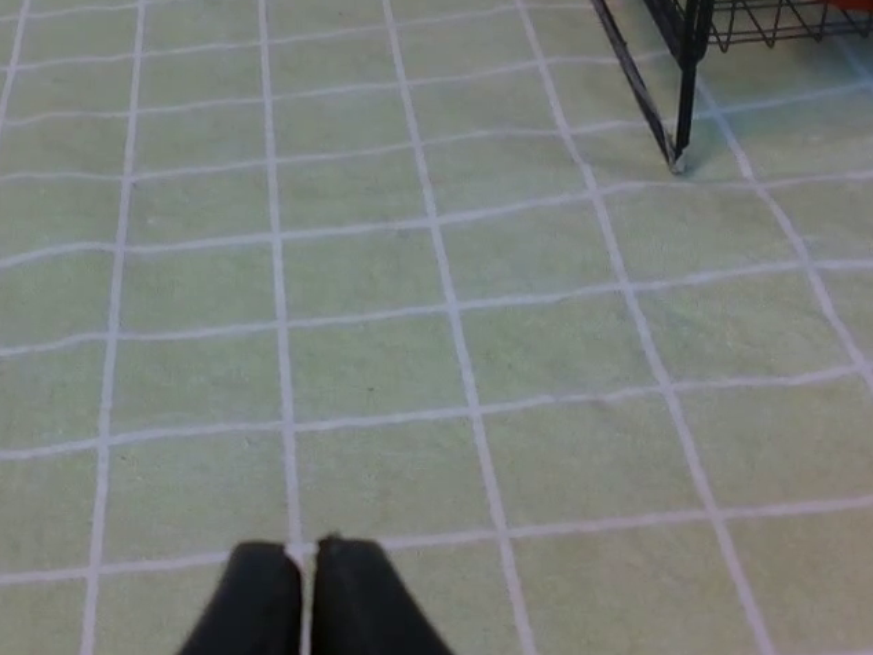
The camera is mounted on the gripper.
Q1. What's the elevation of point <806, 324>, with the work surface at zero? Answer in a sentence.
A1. Point <806, 324> is 0.0 inches above the work surface.

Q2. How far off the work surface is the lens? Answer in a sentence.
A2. The camera is 9.2 inches above the work surface.

